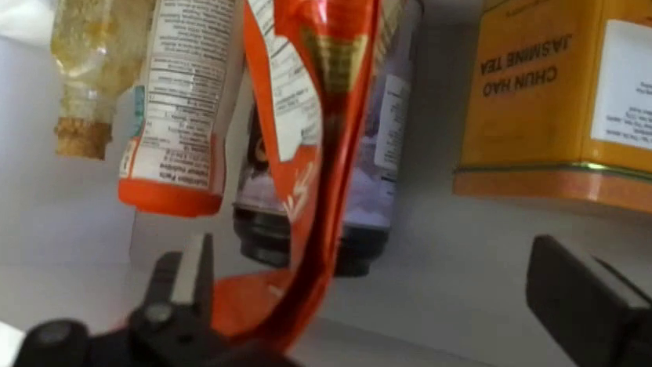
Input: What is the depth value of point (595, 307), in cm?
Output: Approximately 13.8 cm.
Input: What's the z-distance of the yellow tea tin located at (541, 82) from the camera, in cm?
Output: About 24.5 cm from the camera.
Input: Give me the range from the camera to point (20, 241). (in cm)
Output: 39.0 cm.
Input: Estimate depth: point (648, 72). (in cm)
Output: It's about 22.7 cm away.
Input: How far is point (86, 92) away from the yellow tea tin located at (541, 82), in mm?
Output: I get 213 mm.
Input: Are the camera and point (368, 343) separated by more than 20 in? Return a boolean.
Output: False
